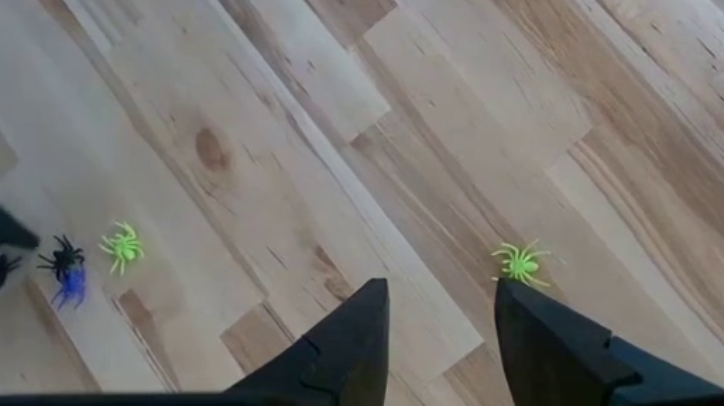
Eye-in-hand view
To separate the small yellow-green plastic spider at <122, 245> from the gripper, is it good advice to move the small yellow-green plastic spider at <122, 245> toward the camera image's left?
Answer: yes
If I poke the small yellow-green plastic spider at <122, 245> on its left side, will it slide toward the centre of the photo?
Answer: yes
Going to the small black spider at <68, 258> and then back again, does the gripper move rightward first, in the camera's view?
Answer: no
